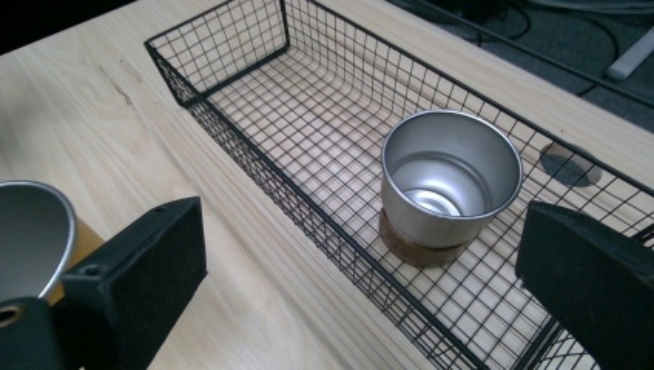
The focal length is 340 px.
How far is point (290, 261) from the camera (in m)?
0.25
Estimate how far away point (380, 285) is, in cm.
23.6
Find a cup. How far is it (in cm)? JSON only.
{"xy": [451, 158], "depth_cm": 23.9}
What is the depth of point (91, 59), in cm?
40.1
